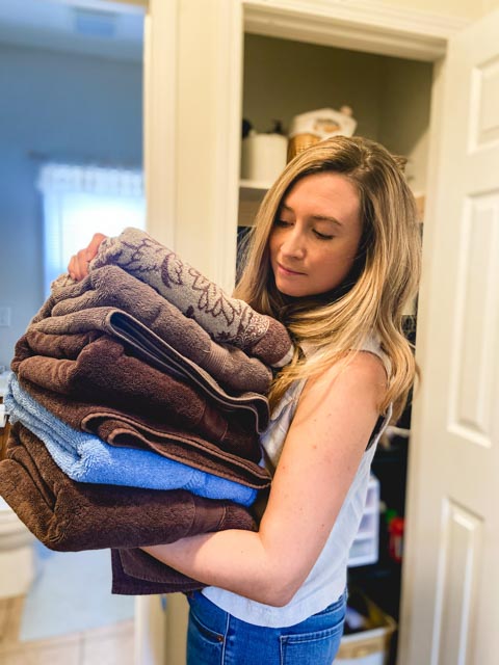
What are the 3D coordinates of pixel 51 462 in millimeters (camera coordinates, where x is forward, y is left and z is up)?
(468, 196, -129)

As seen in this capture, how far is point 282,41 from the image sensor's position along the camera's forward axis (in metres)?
1.37

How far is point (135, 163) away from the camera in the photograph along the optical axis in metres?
1.01

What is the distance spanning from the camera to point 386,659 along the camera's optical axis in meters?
1.36

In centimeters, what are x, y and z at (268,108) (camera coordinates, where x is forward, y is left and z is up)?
(136, -6, 65)

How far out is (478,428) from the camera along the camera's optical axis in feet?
3.32

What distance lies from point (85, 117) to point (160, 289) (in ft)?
2.14

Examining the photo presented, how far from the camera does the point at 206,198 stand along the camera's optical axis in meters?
1.01

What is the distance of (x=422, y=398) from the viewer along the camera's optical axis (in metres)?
1.16

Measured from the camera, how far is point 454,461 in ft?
3.59

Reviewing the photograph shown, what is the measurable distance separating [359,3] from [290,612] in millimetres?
1161

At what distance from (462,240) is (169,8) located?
2.50 feet

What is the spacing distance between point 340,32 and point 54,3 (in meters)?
0.59

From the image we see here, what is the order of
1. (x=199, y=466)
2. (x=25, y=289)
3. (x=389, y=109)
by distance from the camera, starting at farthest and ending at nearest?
1. (x=389, y=109)
2. (x=25, y=289)
3. (x=199, y=466)

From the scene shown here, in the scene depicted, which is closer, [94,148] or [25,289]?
[25,289]

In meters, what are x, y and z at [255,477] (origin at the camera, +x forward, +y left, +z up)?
(0.50, -0.01, -0.15)

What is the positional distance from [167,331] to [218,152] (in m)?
0.67

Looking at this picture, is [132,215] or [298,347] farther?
[132,215]

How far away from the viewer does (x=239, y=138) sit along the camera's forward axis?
1005 mm

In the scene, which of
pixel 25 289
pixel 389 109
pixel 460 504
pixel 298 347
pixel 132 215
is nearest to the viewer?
pixel 298 347

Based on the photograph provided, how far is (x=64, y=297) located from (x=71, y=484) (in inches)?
7.6

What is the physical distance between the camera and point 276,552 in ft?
1.53

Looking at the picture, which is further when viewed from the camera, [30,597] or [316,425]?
[30,597]
